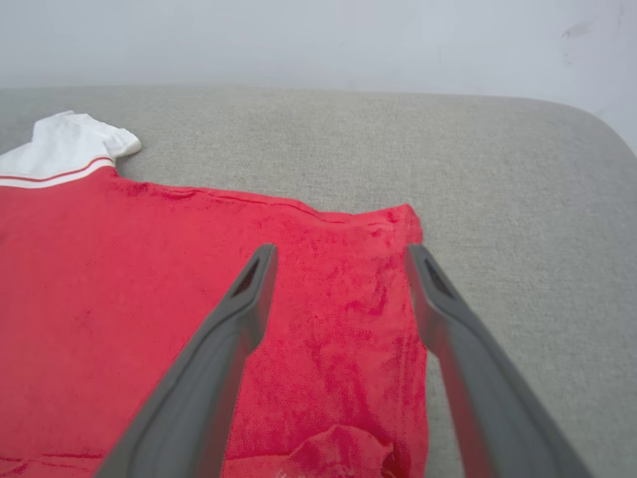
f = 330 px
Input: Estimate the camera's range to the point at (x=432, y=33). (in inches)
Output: The depth is 19 in.
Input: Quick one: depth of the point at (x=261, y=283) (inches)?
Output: Somewhere near 4 in.
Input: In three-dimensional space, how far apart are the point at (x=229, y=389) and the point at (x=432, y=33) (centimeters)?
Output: roughly 59 cm
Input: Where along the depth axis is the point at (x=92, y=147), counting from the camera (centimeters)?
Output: 32 cm, roughly.
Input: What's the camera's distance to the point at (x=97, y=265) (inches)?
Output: It's about 10 in away.
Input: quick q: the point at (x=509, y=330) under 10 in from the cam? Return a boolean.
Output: True
